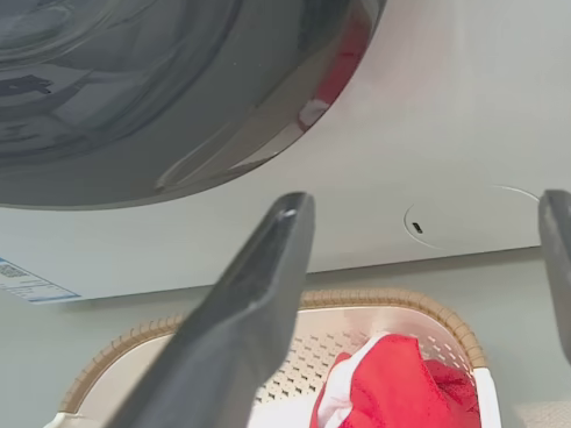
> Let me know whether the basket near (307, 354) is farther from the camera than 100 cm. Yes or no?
No
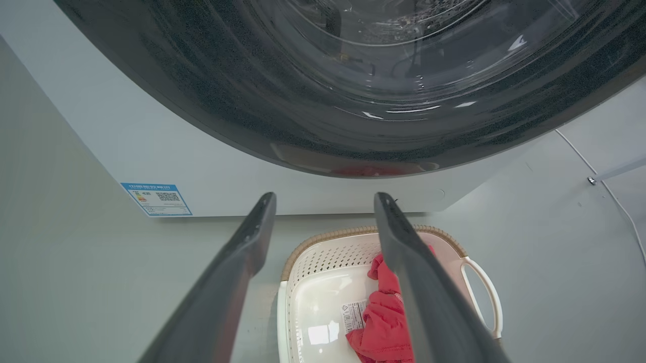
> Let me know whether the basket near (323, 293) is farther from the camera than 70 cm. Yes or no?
No
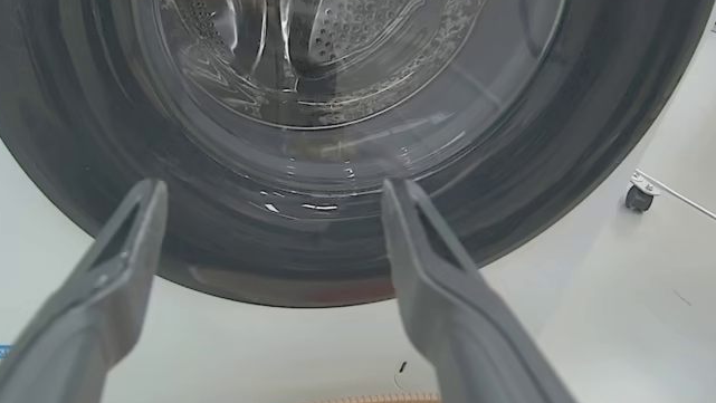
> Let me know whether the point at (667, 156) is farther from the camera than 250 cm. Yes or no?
No
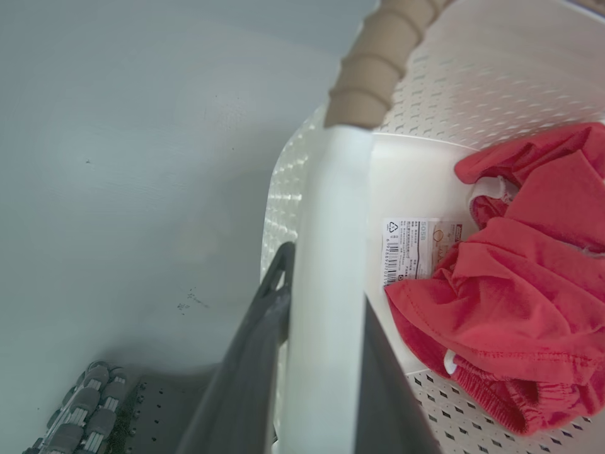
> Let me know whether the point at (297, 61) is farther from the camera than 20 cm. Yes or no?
Yes
